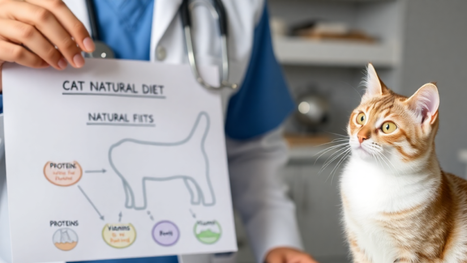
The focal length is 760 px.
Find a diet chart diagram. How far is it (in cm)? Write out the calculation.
Position in the image: (115, 164)
Edge pixels: (7, 141), (228, 185)
Size in the image = sqrt((228 - 7)^2 + (185 - 141)^2) = 225 px
True size ≈ 28.6 cm
Distance from the camera = focal length * true size / size in the image = 760 * 28.6 / 225 = 96.6 cm
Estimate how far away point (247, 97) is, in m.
1.179
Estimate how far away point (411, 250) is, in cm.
83.4
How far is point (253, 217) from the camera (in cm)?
116.0
